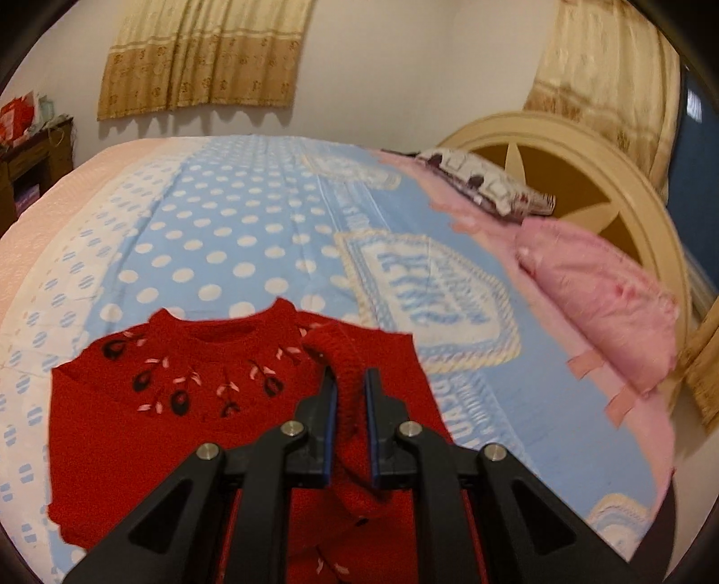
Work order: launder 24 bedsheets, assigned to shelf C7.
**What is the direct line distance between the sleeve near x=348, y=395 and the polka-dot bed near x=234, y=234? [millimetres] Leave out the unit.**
404

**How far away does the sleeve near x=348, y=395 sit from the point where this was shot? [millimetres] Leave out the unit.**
103

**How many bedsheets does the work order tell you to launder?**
The work order says to launder 24 bedsheets.

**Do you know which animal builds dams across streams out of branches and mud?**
The beaver

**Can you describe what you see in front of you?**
A dark two-fingered gripper is holding part of a red garment above a bed with a blue and pink patterned cover, with pillows and patterned curtains further back.

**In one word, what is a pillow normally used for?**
Sleeping

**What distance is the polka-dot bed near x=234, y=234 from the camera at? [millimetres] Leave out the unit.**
420

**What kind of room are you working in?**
A bedroom

